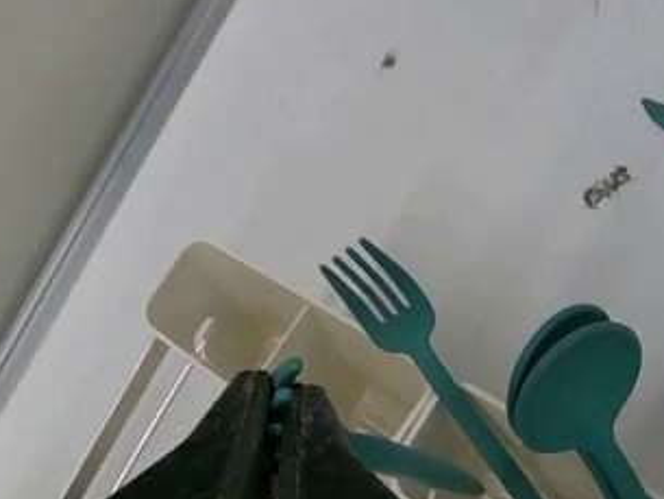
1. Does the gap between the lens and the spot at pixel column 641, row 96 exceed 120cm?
no
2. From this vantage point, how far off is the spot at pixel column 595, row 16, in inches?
20.1in
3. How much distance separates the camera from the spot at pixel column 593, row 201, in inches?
18.7in
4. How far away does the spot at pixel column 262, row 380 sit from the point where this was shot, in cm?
14.2cm
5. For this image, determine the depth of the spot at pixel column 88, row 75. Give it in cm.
63.0cm
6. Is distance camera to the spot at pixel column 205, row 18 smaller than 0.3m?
no
